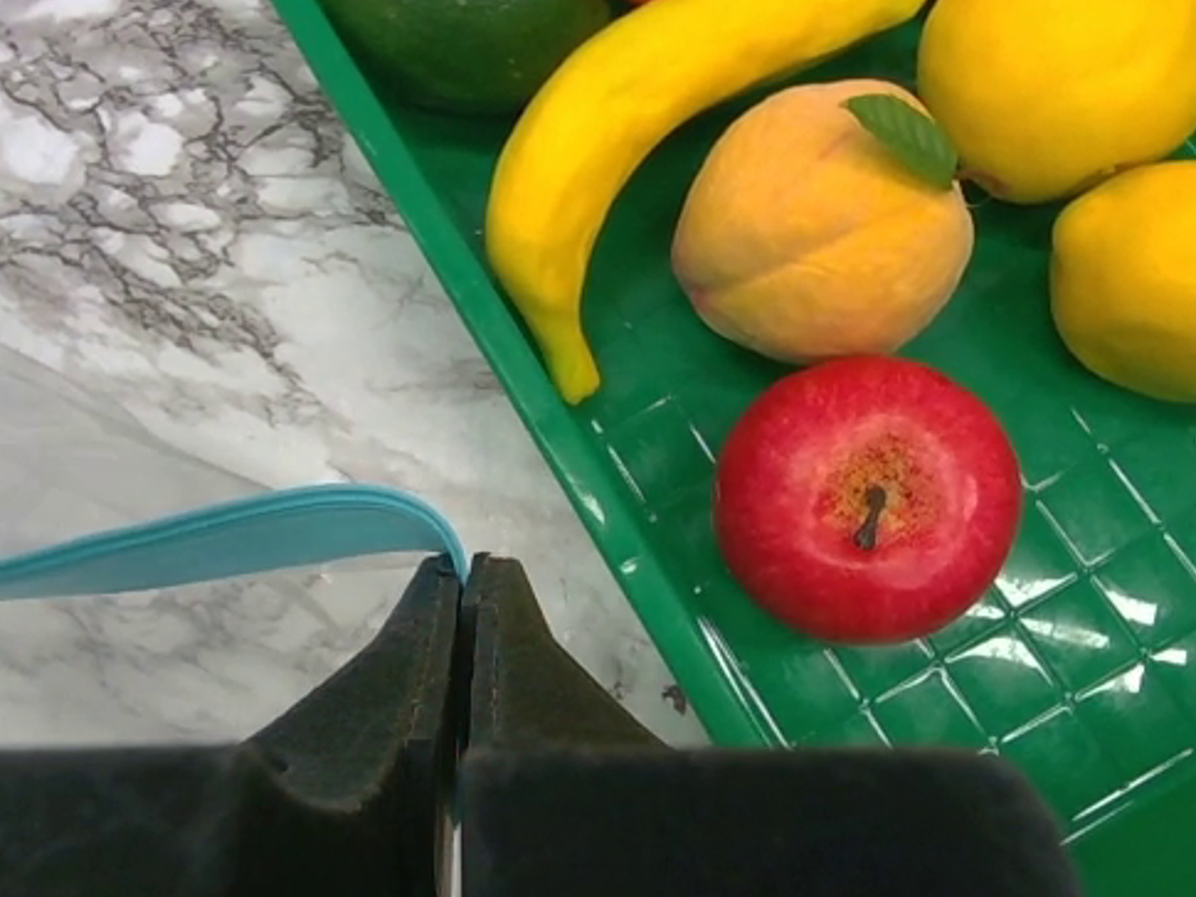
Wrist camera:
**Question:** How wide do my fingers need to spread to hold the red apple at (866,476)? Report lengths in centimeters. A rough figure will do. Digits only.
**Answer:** 7

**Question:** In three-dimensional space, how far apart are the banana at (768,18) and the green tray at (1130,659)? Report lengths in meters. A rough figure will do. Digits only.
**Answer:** 0.21

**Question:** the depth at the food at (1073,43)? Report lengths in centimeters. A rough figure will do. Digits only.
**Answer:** 25

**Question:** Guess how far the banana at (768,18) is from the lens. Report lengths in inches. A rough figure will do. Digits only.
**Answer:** 10

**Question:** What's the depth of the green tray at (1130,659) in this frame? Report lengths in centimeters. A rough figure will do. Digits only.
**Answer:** 28

